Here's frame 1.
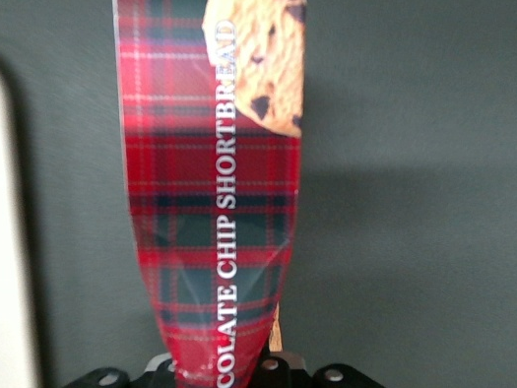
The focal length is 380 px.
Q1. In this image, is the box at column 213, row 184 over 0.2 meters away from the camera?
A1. No.

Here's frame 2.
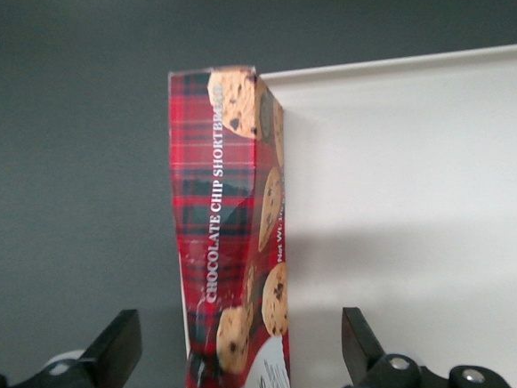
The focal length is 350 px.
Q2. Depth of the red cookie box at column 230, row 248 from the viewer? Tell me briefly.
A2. Close to 0.108 meters.

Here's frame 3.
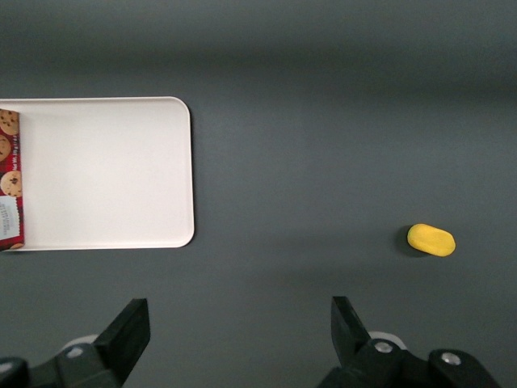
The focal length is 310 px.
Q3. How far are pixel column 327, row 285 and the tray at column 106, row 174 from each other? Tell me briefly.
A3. Straight line: 0.421 meters.

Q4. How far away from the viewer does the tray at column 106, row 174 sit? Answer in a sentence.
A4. I'd say 0.520 meters.

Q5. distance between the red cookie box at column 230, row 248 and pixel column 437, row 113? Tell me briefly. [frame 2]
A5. Just about 0.139 meters.

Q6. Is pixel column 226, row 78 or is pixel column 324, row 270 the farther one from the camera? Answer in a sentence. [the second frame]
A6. Pixel column 324, row 270 is farther.

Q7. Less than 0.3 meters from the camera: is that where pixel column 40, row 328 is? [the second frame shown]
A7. Yes.

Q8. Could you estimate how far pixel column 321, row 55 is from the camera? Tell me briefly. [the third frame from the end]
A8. 0.166 meters, roughly.

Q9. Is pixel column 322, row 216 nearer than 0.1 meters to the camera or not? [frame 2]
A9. No.

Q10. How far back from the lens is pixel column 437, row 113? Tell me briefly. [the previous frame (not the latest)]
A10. Roughly 0.180 meters.

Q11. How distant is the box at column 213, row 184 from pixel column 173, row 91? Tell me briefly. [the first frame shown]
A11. roughly 0.019 meters

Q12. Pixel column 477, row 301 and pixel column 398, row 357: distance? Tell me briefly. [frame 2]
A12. Around 0.101 meters.

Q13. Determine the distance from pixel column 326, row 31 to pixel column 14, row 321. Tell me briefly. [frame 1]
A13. About 0.186 meters apart.

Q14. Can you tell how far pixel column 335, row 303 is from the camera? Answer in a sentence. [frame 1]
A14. Its depth is about 0.178 meters.

